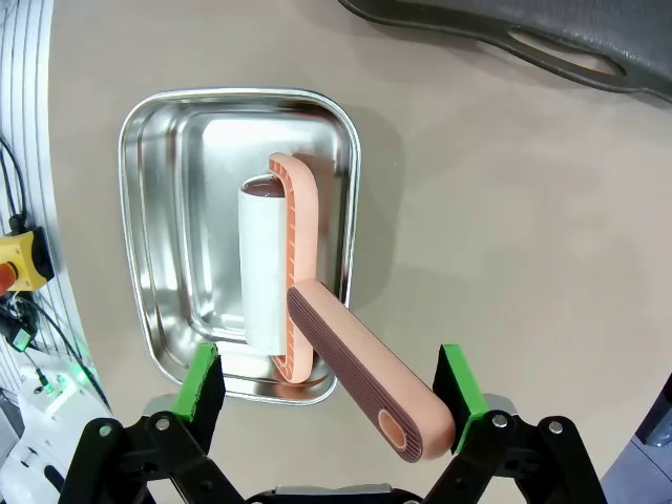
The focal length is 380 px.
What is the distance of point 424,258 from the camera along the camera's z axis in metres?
0.246

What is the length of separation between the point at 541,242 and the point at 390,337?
0.416 ft

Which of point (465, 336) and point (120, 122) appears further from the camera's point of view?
point (465, 336)

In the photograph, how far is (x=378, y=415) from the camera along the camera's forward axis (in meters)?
0.127

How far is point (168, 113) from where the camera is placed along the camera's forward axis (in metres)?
0.191

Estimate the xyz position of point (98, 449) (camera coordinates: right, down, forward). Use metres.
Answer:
(-0.060, 0.048, 0.075)

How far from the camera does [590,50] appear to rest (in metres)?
0.178

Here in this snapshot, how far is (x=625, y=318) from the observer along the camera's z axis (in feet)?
0.825

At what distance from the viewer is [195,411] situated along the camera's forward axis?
0.327 feet

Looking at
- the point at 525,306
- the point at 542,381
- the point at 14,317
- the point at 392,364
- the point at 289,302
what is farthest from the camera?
the point at 14,317

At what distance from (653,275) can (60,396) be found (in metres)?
0.781

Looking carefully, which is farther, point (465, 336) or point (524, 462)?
point (465, 336)

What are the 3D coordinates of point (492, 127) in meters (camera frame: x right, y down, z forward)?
(0.094, -0.079, 0.209)

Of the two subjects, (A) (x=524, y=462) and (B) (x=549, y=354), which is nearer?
(A) (x=524, y=462)

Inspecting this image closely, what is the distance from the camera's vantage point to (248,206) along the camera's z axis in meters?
0.194

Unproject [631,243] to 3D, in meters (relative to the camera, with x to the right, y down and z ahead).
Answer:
(0.222, -0.012, 0.227)

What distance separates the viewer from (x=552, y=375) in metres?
0.277

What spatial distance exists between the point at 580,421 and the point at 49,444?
694 millimetres

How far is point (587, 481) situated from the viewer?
6.5cm

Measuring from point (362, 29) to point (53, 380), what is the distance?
26.51 inches

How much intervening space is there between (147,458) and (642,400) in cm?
43.2

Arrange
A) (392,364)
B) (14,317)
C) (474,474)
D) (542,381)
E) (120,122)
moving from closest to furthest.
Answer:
(474,474) < (392,364) < (120,122) < (542,381) < (14,317)

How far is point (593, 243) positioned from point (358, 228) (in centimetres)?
17.0
